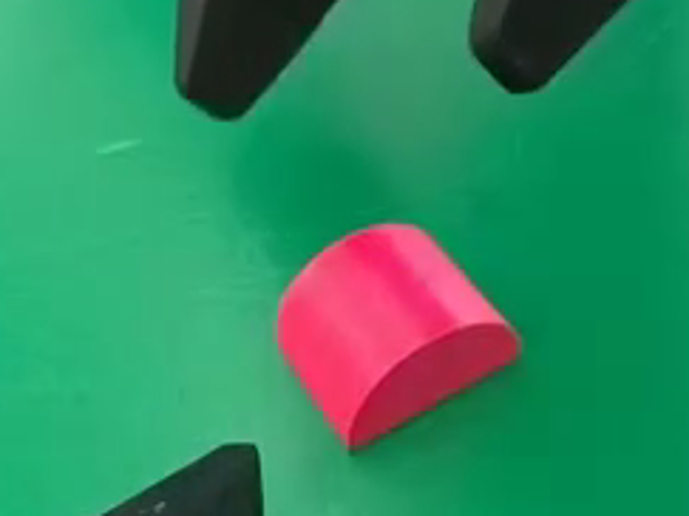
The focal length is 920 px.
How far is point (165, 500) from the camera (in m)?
0.09
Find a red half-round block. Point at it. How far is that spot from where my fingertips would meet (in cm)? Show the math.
Where the fingertips would meet: at (506, 502), depth: about 11.0 cm
Red half-round block: at (392, 333), depth: about 15.7 cm
Forward = object depth - fingertip depth = 15.7 - 11.0 = 4.7 cm
Right of the fingertips: about -1.5 cm
Down from the fingertips: about -2.1 cm
Distance = sqrt(forward^2 + right^2 + down^2) = sqrt(4.7^2 + (-1.5)^2 + (-2.1)^2) = 5.4 cm
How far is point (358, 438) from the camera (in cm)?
16.3
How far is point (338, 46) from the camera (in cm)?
24.0
